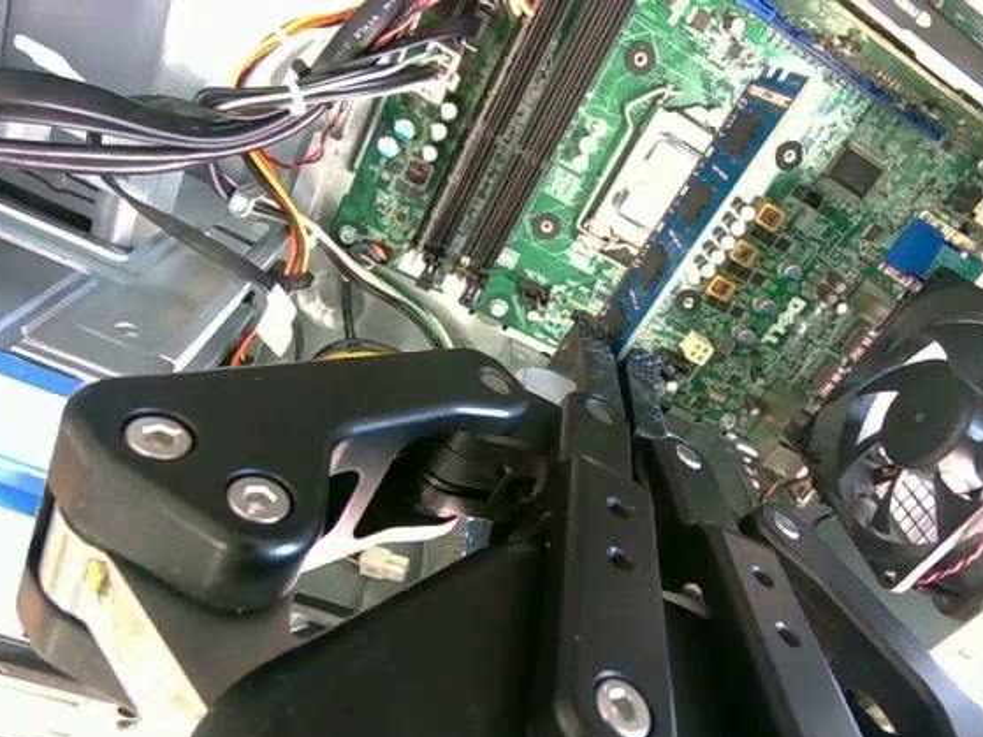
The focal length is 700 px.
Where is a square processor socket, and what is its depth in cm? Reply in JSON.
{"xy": [639, 194], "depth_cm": 29.1}
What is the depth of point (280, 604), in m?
0.074
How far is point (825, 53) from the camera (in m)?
0.261
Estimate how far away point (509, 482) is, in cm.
11.2
